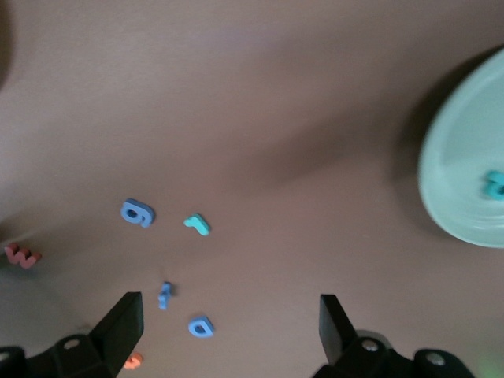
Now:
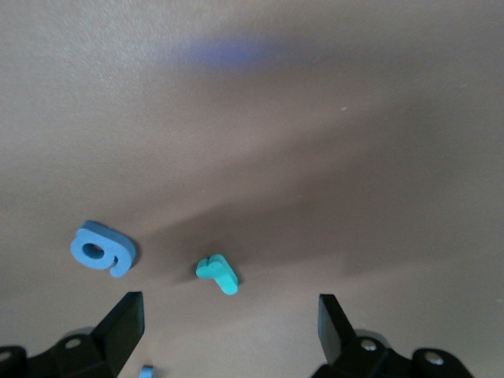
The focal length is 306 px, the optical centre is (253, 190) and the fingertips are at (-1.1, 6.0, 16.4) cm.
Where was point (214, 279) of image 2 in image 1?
[194, 227]
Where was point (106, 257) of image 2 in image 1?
[138, 216]
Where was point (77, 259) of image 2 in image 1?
[124, 218]
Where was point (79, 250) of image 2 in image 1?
[125, 213]
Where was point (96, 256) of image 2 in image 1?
[133, 216]
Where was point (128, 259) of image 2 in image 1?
[150, 218]
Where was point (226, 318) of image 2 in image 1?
[205, 250]
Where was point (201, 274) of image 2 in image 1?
[187, 224]
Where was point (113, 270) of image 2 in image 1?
[142, 224]
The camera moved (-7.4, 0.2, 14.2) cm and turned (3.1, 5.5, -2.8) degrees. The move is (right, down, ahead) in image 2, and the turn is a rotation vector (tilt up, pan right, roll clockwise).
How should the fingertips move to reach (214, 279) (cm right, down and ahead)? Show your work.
In image 1: (194, 227)
Lens distortion: small
Without the rotation = (194, 227) rotated by (-3.1, -5.5, 2.8) degrees = (160, 241)
Shift in x = 160 - 214 = -54 px
Pixels from centre = 160 - 253 = -93 px
Depth = (focal length × move right - pixels from centre × move ahead) / shift = (306 × (-7.4) - (-93) × 14.2) / (-54) = (-2264.4 - (-1320.6)) / (-54) = -943.8 / (-54) = 17.5 cm
Right of the camera = (x - centre x) × depth / focal length = (214 - 253) × 17.5 / 306 = -2.2 cm
Down from the camera = (y - centre y) × depth / focal length = (279 - 190) × 17.5 / 306 = 5.1 cm
Offset = (right, down, depth) - fingertips = (-2.2, 5.1, 17.5) - (-1.1, 6.0, 16.4) = (-1.1, -0.9, 1.1) cm
Between the fingers? maybe
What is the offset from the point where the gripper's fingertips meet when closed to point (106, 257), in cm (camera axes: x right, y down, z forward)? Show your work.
In image 1: (138, 216)
Lens distortion: small
Without the rotation = (138, 216) rotated by (-3.1, -5.5, 2.8) degrees = (101, 228)
Shift in y = 228 - 257 = -29 px
Pixels from centre = 228 - 190 = 38 px
Depth = (focal length × move down - pixels from centre × move ahead) / shift = (306 × 0.2 - 38 × 14.2) / (-29) = (61.2 - 539.6) / (-29) = -478.4 / (-29) = 16.5 cm
Right of the camera = (x - centre x) × depth / focal length = (106 - 253) × 16.5 / 306 = -7.9 cm
Down from the camera = (y - centre y) × depth / focal length = (257 - 190) × 16.5 / 306 = 3.6 cm
Offset = (right, down, depth) - fingertips = (-7.9, 3.6, 16.5) - (-1.1, 6.0, 16.4) = (-6.8, -2.4, 0.1) cm
Between the fingers? no
